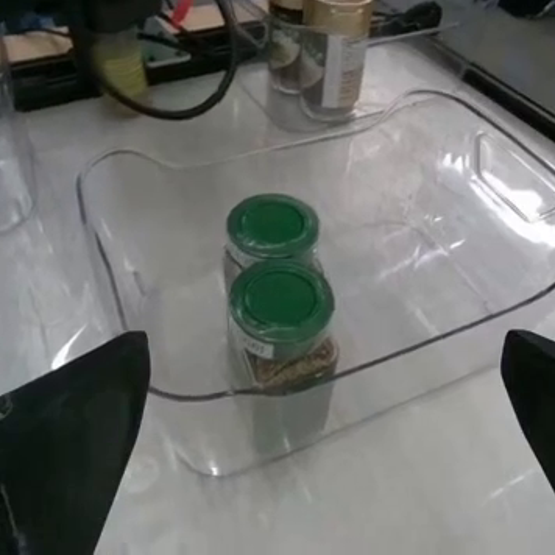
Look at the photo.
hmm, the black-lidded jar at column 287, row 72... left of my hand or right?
left
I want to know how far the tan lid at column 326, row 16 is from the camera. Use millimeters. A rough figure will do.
431
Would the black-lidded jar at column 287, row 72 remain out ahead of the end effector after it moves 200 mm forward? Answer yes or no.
yes
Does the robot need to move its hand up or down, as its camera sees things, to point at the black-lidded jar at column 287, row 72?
up
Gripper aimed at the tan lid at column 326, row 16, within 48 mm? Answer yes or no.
no
